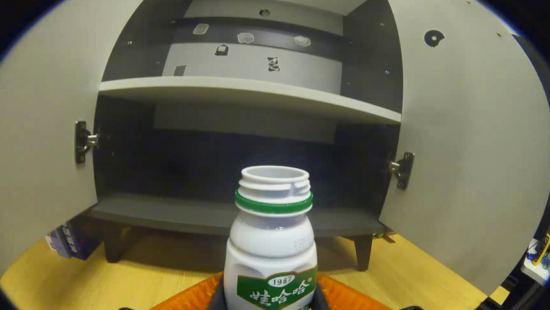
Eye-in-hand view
Question: Which object has the greater depth, the bottle near (272, 267) or the dark bottom shelf near (220, 218)?
Answer: dark bottom shelf

Question: From the camera, how far is the worktop near (117, 278) in cm? Leave out the unit.
Answer: 19.7

Question: Tell me how far it is between the spot at pixel (400, 180) and the worktop near (117, 278). (in cm) Leave out the unit.
Answer: 48.6

Question: Depth reading at the spot at pixel (315, 190) in cm? Leave out the unit.
Answer: 44.4

Question: Work out which of the spot at pixel (270, 225) and the spot at pixel (127, 262) is closer to the camera.
Answer: spot at pixel (270, 225)

